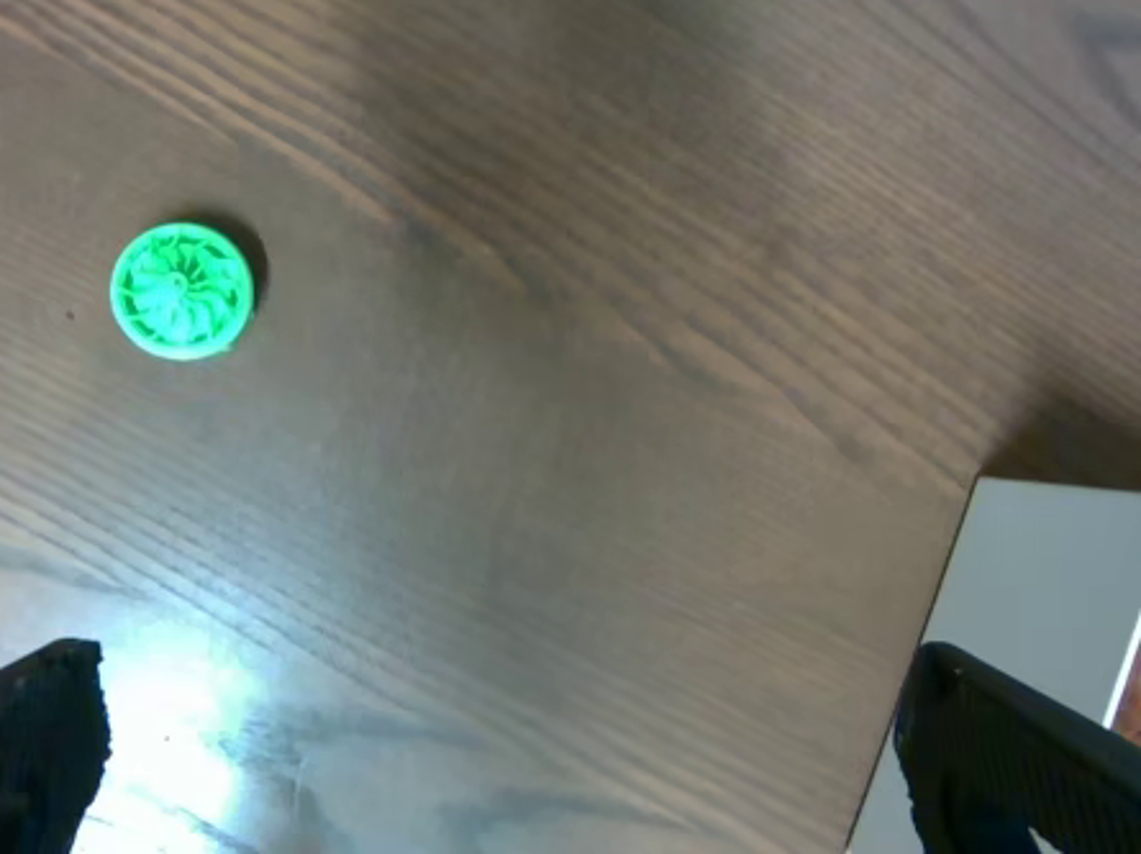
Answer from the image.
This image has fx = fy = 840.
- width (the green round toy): 2 in
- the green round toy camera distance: 12 in
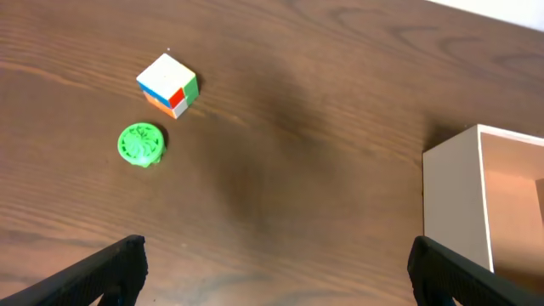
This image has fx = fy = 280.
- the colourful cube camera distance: 13 in
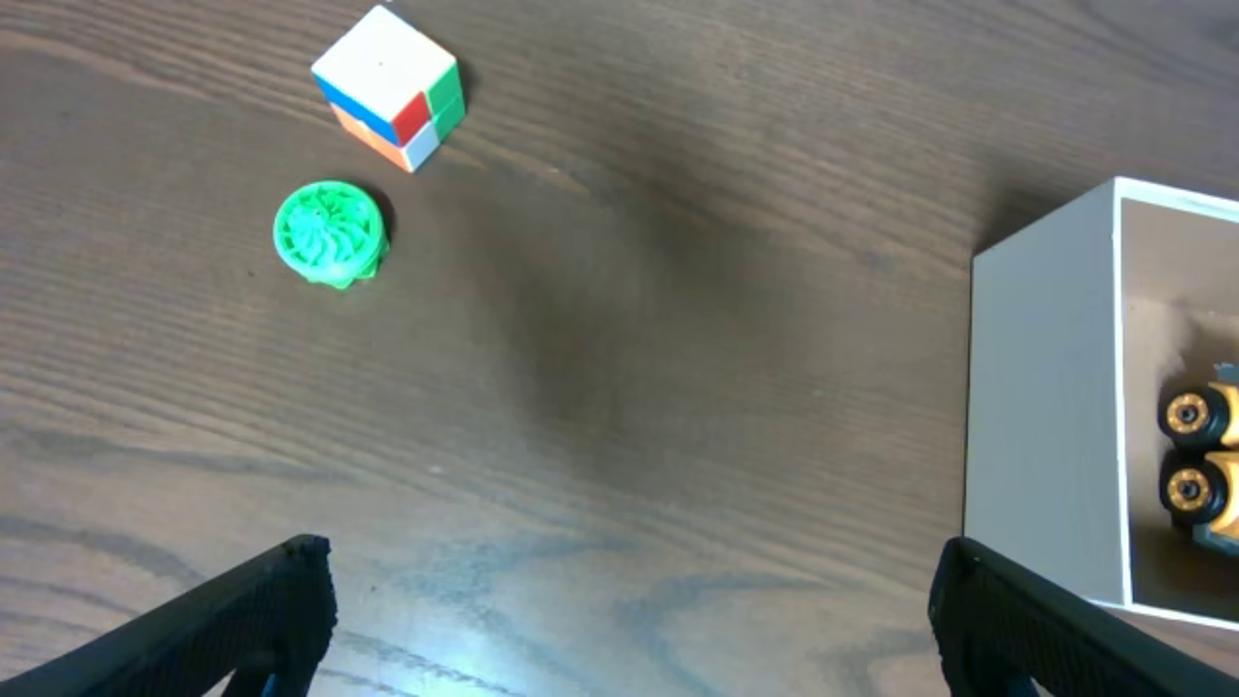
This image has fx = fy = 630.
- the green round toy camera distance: 12 in
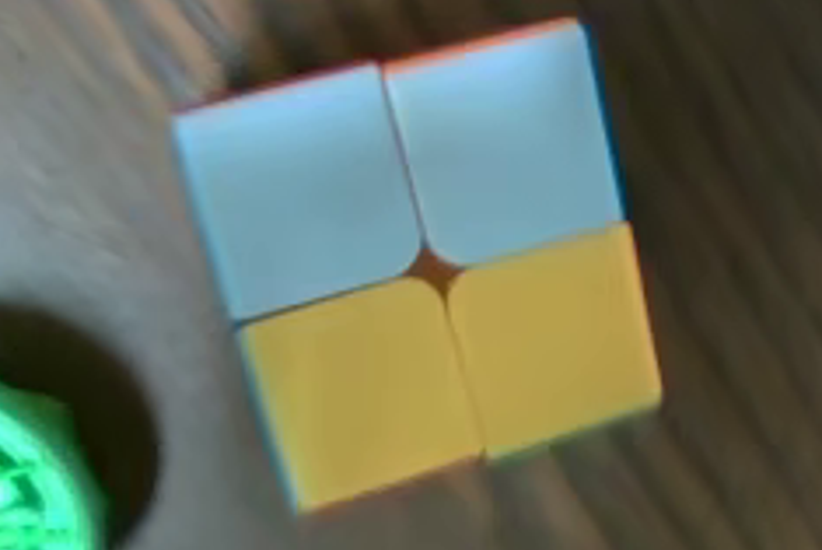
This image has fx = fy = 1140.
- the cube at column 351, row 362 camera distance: 5 in
